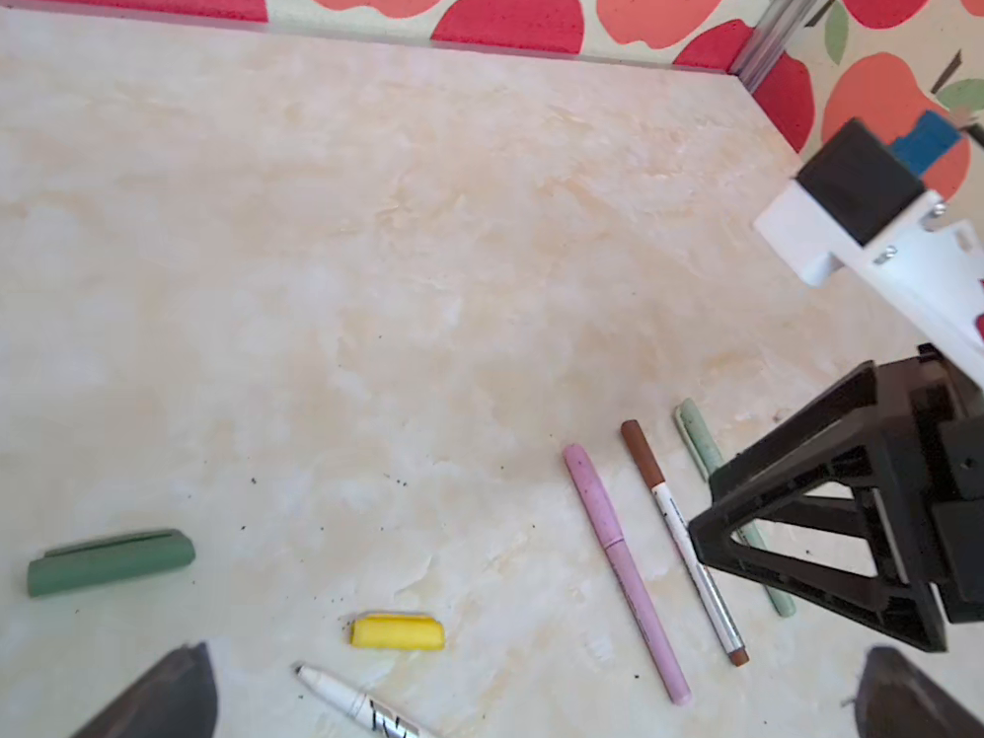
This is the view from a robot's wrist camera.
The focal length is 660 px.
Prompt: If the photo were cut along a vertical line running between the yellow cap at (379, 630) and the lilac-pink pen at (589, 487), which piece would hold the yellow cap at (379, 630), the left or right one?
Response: left

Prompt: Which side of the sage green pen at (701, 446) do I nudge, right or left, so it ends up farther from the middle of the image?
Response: left

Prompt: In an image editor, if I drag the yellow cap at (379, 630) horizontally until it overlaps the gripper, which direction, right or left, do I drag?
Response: right

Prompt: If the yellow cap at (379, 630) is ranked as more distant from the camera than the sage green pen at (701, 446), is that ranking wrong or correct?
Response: wrong

